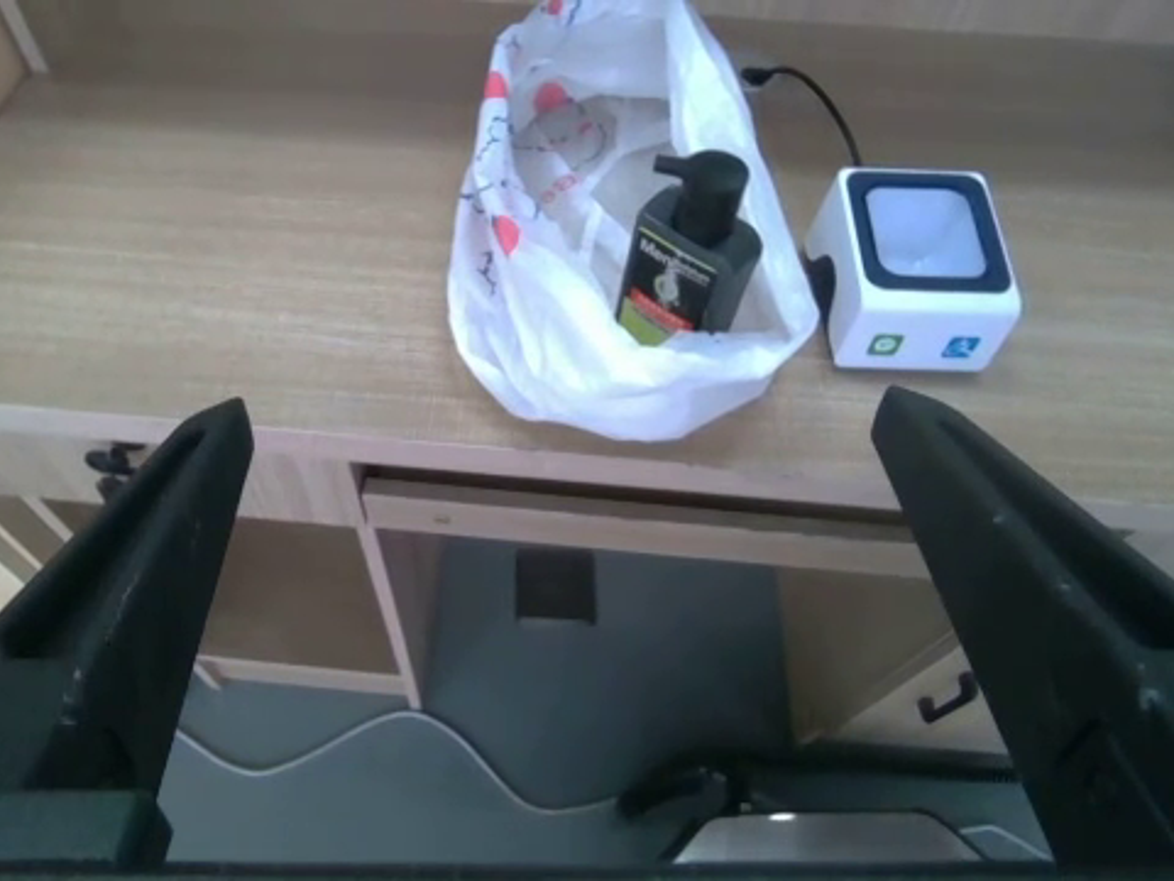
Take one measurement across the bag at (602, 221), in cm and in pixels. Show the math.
Real span ≈ 19.6 cm
Edge pixels: (449, 273), (767, 167)
Span in the image = √((767 − 449)² + (273 − 167)²) = 335 px
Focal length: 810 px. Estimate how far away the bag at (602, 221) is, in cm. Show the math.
Depth = focal length × real span / span in the image = 810 × 19.6 / 335 = 47.4 cm
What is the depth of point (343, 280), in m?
0.521
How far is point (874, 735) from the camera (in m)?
0.934
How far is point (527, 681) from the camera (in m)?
1.094
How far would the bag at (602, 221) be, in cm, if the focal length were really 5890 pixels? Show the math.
Depth = focal length × real span / span in the image = 5890 × 19.6 / 335 = 344.6 cm
